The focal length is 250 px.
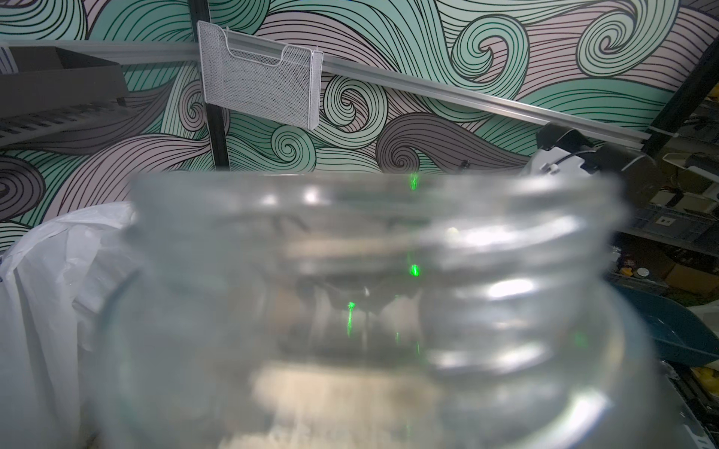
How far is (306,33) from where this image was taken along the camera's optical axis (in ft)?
1.931

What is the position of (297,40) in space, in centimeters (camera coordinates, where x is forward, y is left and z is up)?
(59.9, 13.6, 42.2)

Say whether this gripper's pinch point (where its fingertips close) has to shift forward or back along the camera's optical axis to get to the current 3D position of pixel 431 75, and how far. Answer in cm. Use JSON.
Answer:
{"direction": "forward", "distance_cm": 48.4}

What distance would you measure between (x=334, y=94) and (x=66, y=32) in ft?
1.554

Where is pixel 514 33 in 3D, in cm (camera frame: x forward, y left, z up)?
(51.5, -32.6, 37.5)

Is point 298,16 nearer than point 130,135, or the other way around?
point 130,135

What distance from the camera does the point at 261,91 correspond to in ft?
1.906

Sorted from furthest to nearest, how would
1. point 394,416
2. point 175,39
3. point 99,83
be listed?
point 175,39
point 99,83
point 394,416

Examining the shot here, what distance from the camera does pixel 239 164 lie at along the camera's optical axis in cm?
80.2

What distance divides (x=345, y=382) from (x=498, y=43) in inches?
26.17

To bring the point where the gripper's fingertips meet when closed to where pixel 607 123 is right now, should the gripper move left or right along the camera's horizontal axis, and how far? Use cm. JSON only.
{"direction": "right", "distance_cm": 56.1}

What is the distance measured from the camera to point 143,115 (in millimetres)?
548

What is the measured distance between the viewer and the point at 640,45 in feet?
1.601

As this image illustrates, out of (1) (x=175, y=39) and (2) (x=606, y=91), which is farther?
(1) (x=175, y=39)

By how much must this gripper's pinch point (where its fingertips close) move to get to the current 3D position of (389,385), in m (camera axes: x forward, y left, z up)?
(0.064, -0.022, -0.042)

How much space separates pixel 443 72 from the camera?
1.874 ft

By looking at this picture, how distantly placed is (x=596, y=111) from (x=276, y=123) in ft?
2.532

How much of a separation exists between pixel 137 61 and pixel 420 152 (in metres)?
0.636

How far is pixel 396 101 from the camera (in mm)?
620

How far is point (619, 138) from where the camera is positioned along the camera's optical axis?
0.562 metres

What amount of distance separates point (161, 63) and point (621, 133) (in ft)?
3.379

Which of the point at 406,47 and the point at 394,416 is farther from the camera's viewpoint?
the point at 406,47

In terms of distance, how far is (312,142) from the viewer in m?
0.718

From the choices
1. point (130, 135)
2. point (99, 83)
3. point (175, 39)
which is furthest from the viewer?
point (175, 39)

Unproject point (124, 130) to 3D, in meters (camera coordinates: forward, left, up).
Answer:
(0.518, 0.477, 0.191)

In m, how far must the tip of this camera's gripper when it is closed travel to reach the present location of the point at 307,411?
0.054

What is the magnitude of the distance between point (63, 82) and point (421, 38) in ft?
1.947
